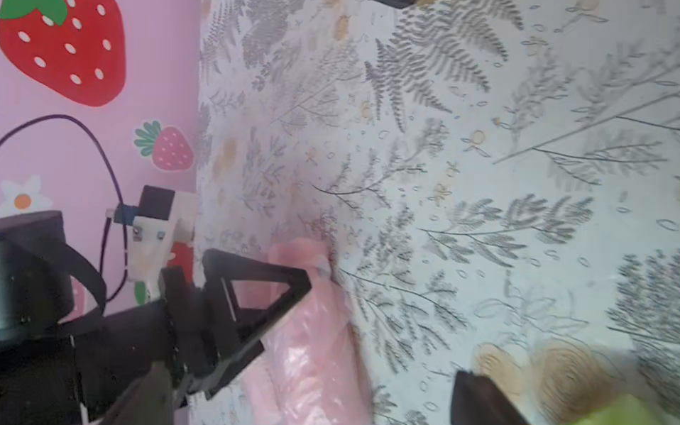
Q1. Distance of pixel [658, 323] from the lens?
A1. 22.1 centimeters

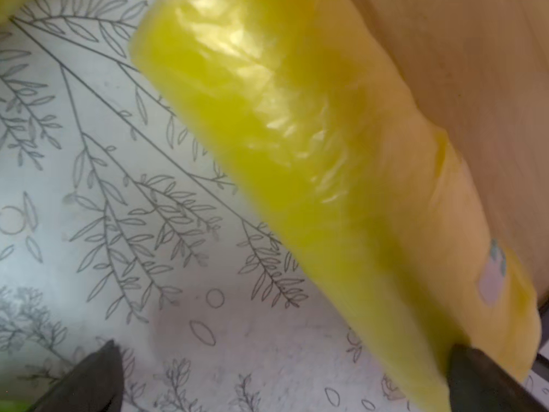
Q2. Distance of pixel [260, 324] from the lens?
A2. 13.1 centimeters

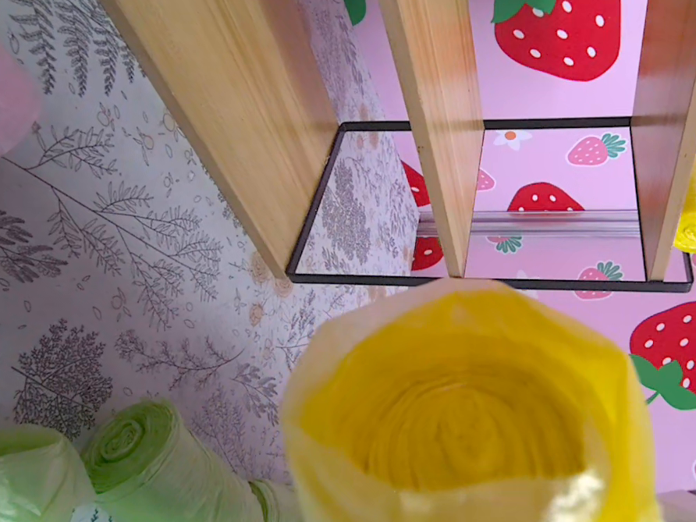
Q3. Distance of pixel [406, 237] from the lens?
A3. 83.8 centimeters

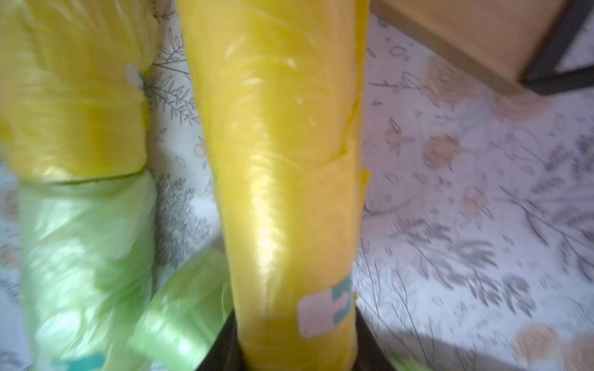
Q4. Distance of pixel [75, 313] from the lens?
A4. 10.2 centimeters

